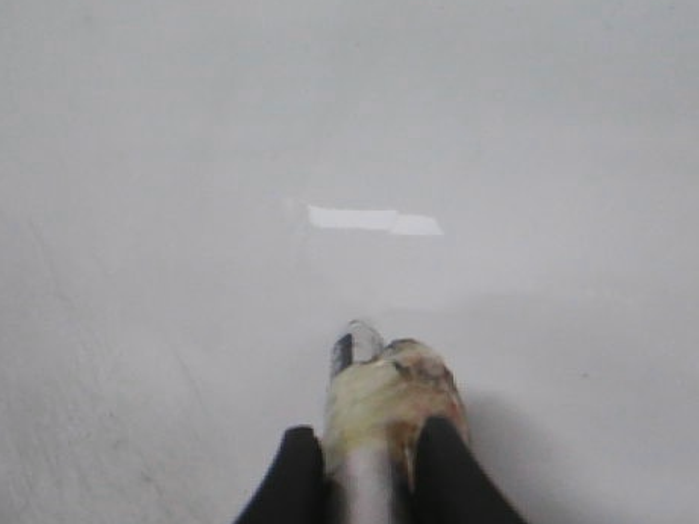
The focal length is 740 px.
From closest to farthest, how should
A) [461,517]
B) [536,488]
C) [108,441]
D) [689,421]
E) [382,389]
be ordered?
[461,517], [382,389], [689,421], [536,488], [108,441]

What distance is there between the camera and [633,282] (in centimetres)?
16.5

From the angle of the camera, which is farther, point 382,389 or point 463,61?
point 463,61

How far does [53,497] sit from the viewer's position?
1.059ft

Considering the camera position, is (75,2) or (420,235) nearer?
(420,235)

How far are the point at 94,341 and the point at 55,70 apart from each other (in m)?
0.107

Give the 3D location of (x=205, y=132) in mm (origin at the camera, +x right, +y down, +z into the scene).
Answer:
(-47, -42, 245)

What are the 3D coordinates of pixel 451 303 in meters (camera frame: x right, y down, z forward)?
(0.027, 0.011, 0.194)

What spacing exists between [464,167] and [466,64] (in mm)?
25

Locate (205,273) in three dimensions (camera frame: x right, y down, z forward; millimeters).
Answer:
(-49, 4, 251)

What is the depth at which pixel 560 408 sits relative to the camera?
178 millimetres

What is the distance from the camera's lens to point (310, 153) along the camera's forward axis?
21.8cm

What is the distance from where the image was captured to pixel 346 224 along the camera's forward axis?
213 mm

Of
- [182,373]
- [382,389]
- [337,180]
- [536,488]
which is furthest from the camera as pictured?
[182,373]

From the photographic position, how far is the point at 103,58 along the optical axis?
27.5 centimetres

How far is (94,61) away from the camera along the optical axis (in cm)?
27.9

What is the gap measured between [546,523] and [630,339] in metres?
0.052

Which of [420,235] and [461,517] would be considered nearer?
[461,517]

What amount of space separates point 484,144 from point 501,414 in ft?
0.224

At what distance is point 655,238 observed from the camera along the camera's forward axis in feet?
0.529

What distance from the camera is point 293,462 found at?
0.322 feet

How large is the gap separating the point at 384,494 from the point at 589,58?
0.114 m

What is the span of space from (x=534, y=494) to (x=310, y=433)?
0.097 m
